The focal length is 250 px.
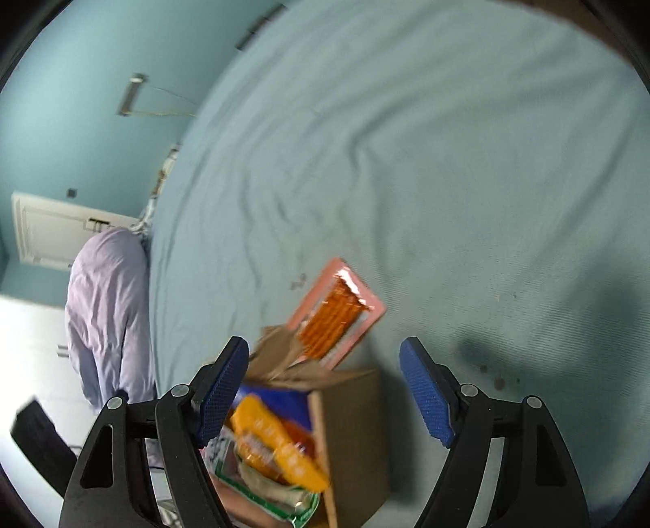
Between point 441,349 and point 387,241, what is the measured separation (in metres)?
0.103

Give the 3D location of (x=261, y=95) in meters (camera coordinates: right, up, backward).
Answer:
(-0.139, 0.400, -0.441)

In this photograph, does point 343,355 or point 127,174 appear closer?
point 343,355

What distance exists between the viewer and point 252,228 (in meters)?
0.361

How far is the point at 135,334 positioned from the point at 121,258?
0.306 m

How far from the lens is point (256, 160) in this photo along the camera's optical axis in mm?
390

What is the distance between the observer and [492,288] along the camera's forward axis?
15.0cm

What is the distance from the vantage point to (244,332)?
1.112ft

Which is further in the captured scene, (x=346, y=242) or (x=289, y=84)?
(x=289, y=84)

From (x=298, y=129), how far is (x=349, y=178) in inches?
5.93

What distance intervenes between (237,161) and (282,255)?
27.3 cm

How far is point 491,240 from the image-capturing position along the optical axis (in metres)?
0.154

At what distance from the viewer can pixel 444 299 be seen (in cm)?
17.5

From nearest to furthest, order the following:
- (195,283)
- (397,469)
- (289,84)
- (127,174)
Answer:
(397,469), (289,84), (195,283), (127,174)

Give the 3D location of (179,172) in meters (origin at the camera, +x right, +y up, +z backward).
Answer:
(-0.565, 0.401, -0.800)

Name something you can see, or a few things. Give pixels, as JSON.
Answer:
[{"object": "box", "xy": [353, 429]}]

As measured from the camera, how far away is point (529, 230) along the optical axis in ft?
0.438

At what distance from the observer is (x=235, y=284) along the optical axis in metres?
0.374
